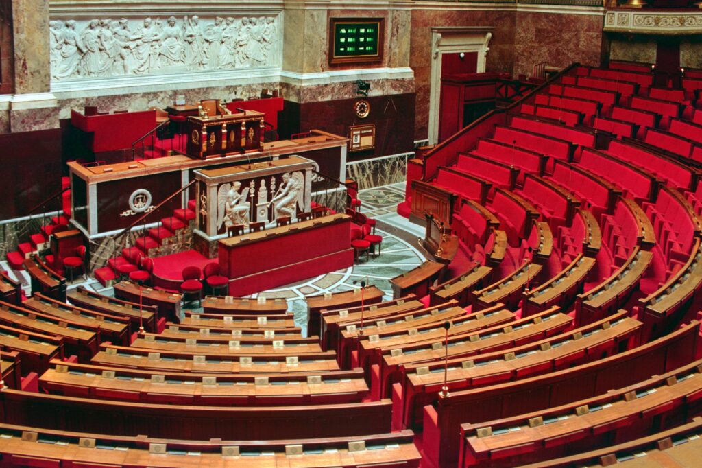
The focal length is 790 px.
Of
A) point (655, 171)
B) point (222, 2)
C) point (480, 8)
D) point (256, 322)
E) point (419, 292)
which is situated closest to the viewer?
point (256, 322)

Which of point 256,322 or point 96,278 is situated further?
point 96,278

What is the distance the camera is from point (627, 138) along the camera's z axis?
37.3 ft

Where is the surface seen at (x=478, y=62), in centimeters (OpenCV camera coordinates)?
(253, -340, 1570)

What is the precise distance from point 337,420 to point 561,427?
1331mm

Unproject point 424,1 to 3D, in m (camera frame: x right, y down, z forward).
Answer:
(1.33, -4.22, 14.34)

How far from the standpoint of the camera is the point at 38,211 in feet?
33.6

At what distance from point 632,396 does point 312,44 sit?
30.9 ft

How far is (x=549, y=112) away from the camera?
516 inches

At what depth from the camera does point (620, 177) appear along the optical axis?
10297mm

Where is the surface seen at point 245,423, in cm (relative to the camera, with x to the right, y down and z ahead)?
(-64, 115, 480)

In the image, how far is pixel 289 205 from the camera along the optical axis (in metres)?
10.8

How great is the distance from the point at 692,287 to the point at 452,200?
17.6 feet

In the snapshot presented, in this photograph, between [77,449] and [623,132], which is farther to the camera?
[623,132]

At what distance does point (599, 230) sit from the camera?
855 centimetres

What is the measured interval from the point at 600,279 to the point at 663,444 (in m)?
4.23

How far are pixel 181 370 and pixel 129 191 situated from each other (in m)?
4.91

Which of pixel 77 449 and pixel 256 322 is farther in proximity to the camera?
pixel 256 322

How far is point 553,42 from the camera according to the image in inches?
604

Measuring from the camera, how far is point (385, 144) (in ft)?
46.5

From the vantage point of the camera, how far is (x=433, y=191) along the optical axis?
38.5 feet

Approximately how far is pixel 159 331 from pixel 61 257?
283 centimetres

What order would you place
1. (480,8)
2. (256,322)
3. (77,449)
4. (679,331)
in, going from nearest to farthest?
(77,449) → (679,331) → (256,322) → (480,8)
